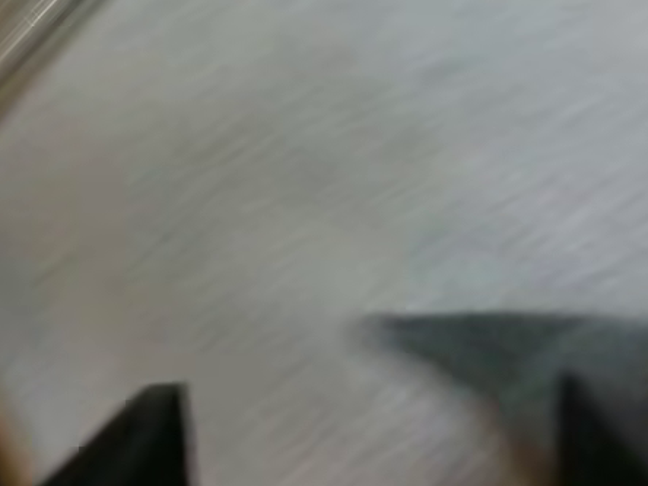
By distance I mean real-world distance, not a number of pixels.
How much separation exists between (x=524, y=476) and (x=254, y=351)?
9.9 cm

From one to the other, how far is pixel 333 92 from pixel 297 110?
15 millimetres

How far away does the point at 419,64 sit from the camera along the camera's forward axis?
30.8cm

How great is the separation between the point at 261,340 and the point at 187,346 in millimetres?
31

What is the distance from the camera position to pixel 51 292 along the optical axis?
1.156ft

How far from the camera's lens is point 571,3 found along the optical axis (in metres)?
0.290

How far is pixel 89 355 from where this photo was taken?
334mm

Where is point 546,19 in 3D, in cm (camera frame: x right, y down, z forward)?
(7.3, -7.3, 29.2)

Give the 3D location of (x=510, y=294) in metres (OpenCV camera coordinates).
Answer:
(0.056, 0.015, 0.266)

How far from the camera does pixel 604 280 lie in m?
0.254

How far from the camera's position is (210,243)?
32.3 centimetres

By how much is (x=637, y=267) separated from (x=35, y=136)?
0.258 m

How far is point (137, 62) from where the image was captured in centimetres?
37.3

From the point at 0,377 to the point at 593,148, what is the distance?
23.7cm

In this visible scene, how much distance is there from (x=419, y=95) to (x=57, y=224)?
0.159 meters

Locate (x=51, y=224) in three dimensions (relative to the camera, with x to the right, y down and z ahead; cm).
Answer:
(-11.1, -0.8, 36.5)

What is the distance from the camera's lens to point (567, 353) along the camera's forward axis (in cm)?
25.3

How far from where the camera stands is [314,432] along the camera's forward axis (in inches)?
11.00
